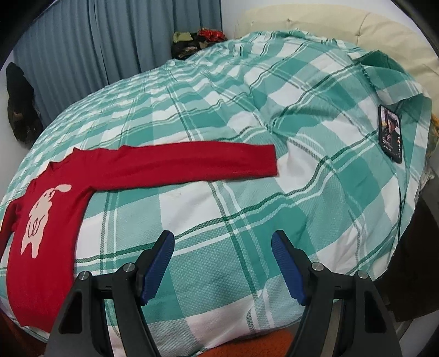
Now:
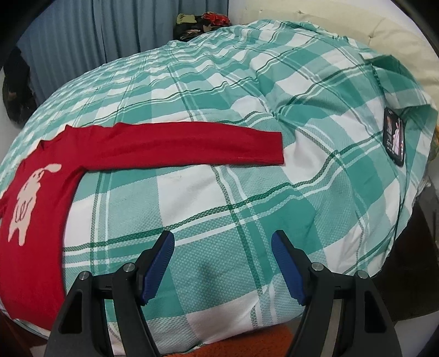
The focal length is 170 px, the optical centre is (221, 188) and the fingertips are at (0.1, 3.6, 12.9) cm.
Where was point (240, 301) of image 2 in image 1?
[236, 305]
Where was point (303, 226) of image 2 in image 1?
[294, 232]
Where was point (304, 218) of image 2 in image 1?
[295, 225]
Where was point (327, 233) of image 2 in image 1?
[319, 237]
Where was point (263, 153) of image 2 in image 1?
[257, 166]
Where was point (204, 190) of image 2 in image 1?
[201, 205]
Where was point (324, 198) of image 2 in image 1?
[316, 204]
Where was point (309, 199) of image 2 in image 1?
[300, 206]
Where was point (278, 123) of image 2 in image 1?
[271, 136]
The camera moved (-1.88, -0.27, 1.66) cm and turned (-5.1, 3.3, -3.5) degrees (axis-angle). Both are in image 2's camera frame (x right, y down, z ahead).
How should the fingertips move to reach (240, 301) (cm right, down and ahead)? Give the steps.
Same point in image 1: (236, 305)
Lens distortion: too large to triangulate
Estimated depth ≈ 13.6 cm
Right of the camera ≈ 1.8 cm
Down from the camera ≈ 10.9 cm
Offset = (right, down, depth) - fingertips = (1.8, 10.9, 13.6) - (0.1, 3.6, 12.9) = (1.7, 7.3, 0.7) cm
Is that point where the fingertips would close? no
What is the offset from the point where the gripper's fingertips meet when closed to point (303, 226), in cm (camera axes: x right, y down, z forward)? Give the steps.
Same point in image 1: (294, 232)
Lens distortion: too large to triangulate
Estimated depth ≈ 16.6 cm
Right of the camera ≈ 8.9 cm
Down from the camera ≈ 4.1 cm
Offset = (right, down, depth) - fingertips = (8.9, 4.1, 16.6) - (0.1, 3.6, 12.9) = (8.8, 0.5, 3.7) cm
Is that point where the fingertips would close? no
